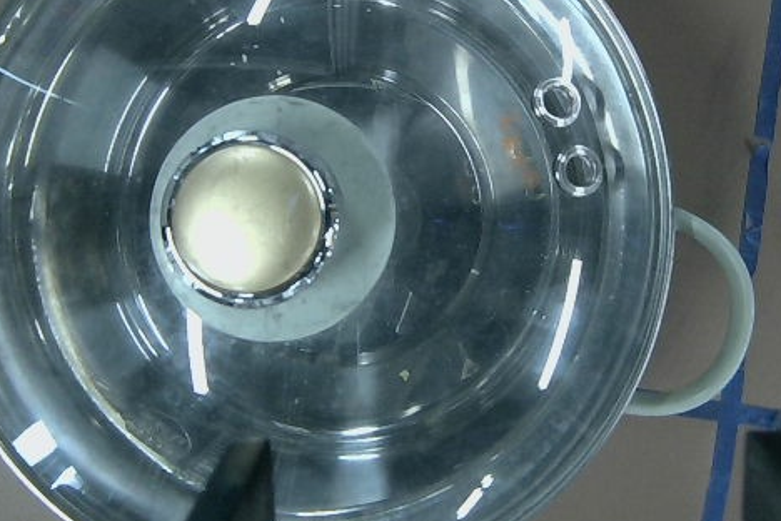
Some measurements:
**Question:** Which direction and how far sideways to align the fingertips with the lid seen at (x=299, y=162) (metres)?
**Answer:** 0.049 metres left to line up with the lid seen at (x=299, y=162).

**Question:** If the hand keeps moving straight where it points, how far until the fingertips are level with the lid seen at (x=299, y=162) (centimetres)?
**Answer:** The lid seen at (x=299, y=162) is 4.0 centimetres ahead.

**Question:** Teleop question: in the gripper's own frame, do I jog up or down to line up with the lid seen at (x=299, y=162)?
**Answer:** To aim directly at the lid seen at (x=299, y=162), the end effector must shift, in its own frame, up.

